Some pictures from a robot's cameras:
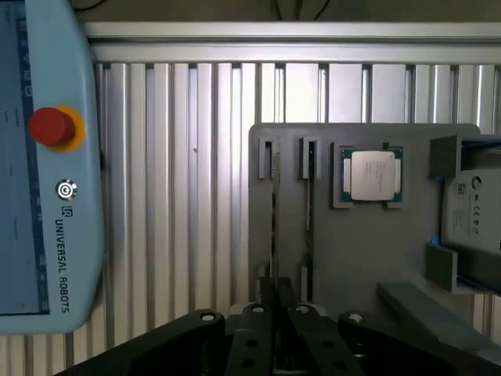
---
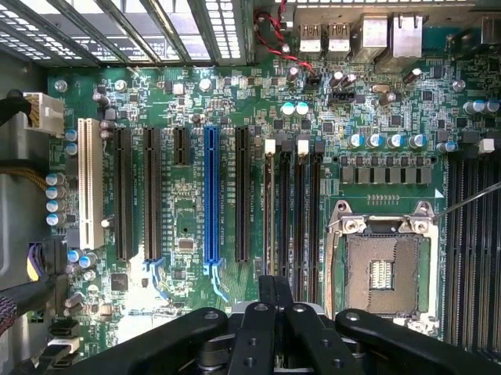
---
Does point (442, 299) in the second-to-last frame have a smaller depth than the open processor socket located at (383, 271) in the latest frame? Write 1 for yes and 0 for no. 0
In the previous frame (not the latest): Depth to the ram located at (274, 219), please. Approx. 28 cm
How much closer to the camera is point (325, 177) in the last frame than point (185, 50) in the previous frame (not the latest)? 7 cm
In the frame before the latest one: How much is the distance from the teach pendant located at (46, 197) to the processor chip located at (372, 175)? Approx. 27 cm
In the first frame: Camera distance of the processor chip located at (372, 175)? Approx. 26 cm
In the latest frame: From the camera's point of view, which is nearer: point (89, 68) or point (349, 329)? Point (349, 329)
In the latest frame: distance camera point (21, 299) Approx. 15 cm
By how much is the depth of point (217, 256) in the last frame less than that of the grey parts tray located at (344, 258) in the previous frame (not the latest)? 7 cm
